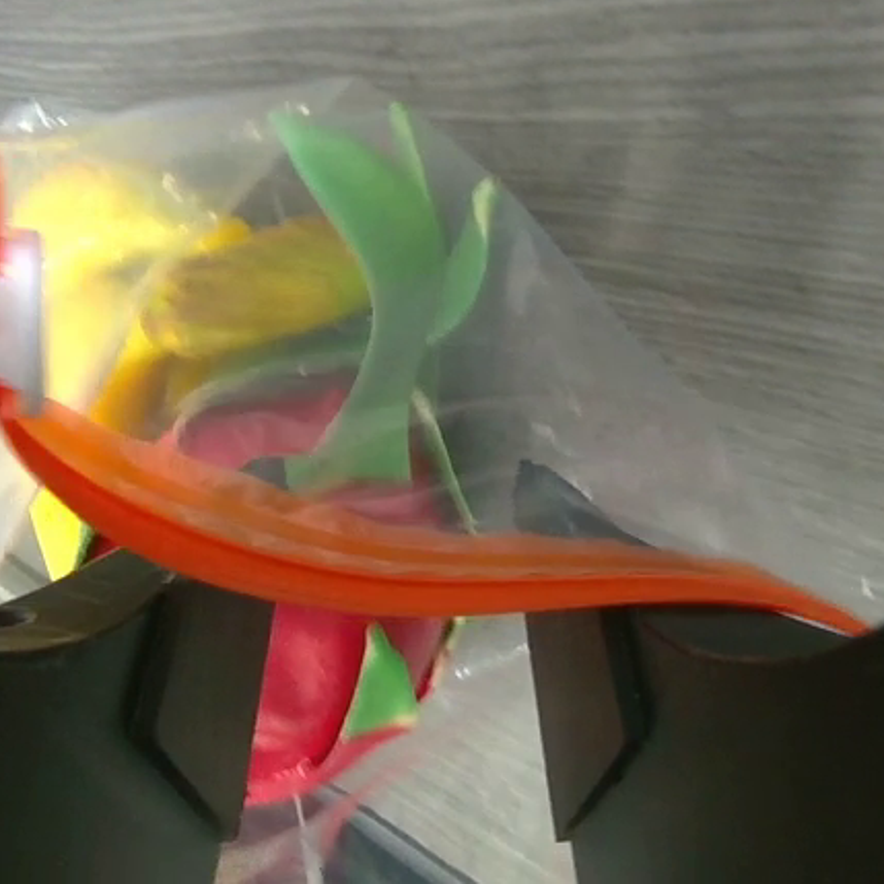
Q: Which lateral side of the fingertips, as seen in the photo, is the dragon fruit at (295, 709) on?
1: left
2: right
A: 1
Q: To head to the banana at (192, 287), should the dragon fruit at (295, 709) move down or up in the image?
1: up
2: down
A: 1
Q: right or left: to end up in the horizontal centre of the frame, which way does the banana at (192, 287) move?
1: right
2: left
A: 1
